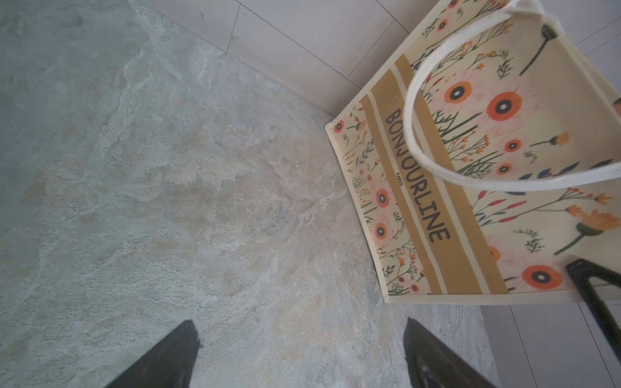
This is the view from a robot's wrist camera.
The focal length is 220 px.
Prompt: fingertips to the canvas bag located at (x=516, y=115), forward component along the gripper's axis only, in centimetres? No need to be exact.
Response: 20 centimetres in the pointing direction.

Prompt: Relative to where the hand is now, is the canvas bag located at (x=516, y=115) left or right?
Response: Right, that's it.

